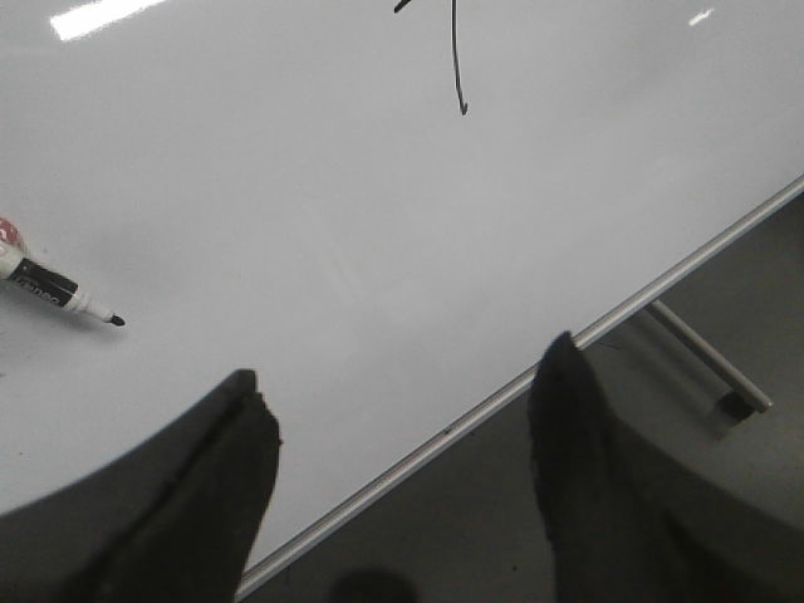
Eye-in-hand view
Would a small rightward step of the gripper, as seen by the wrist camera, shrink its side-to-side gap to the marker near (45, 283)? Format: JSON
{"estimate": "no"}

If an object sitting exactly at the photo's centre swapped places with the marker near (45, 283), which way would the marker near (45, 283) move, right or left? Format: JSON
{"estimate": "right"}

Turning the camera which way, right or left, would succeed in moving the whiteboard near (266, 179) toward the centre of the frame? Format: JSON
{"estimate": "left"}

